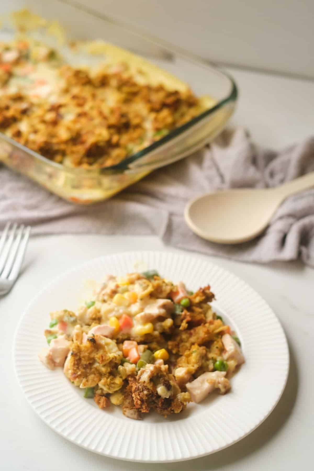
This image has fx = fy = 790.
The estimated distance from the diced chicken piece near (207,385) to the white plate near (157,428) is 52 mm.
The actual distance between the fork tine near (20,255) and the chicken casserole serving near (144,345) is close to 174 mm.
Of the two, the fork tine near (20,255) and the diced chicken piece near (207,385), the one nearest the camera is the diced chicken piece.
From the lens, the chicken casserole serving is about 617 mm away.
